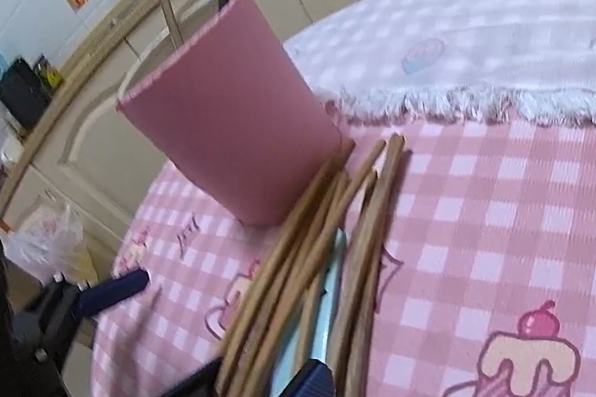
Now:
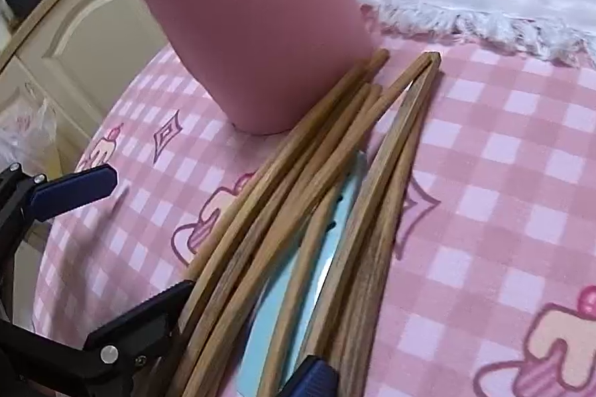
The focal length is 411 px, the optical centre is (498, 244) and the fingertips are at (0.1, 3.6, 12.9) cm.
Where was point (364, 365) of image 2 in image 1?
out of view
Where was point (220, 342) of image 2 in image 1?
out of view
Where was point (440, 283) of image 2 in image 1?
[410, 327]
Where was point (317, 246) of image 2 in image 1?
[315, 311]
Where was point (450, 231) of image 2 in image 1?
[414, 284]
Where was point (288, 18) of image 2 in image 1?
[262, 134]
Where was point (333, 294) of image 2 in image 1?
[339, 348]
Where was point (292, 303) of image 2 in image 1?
[301, 358]
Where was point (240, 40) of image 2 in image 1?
[229, 158]
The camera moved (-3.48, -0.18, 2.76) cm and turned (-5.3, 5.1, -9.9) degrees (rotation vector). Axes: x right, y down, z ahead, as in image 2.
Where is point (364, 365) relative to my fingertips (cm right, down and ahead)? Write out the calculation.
Match in image 1: out of view, so can't triangulate
Depth by eye ~ 11.8 cm
Right of the camera ~ -4.1 cm
Down from the camera ~ 3.7 cm
Offset = (right, down, depth) - fingertips = (-4.1, 3.7, 11.8) - (0.1, 3.6, 12.9) = (-4.2, 0.1, -1.1) cm
Between the fingers? maybe
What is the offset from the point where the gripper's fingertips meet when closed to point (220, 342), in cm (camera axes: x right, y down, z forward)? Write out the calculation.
Match in image 1: out of view, so can't triangulate
Depth by eye ~ 11.5 cm
Right of the camera ~ -9.6 cm
Down from the camera ~ 3.4 cm
Offset = (right, down, depth) - fingertips = (-9.6, 3.4, 11.5) - (0.1, 3.6, 12.9) = (-9.7, -0.2, -1.4) cm
Between the fingers? no
